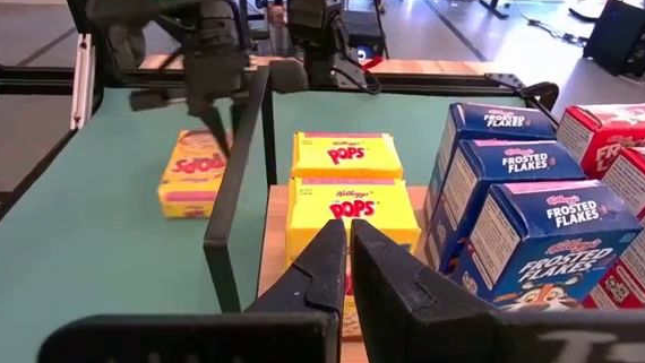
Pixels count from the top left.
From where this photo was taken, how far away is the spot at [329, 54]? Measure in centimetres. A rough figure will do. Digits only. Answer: 61
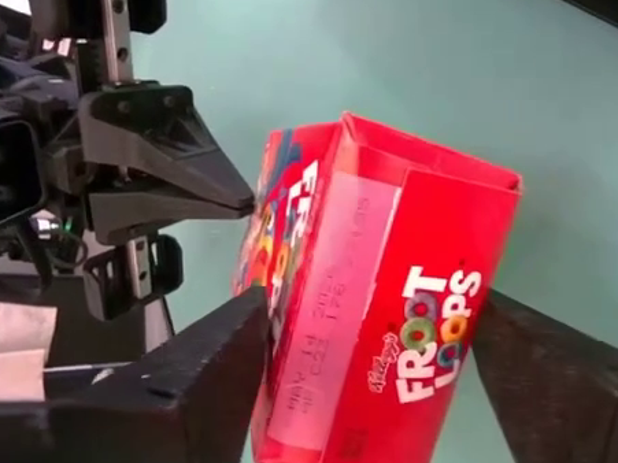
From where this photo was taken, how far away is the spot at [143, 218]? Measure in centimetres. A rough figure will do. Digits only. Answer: 21
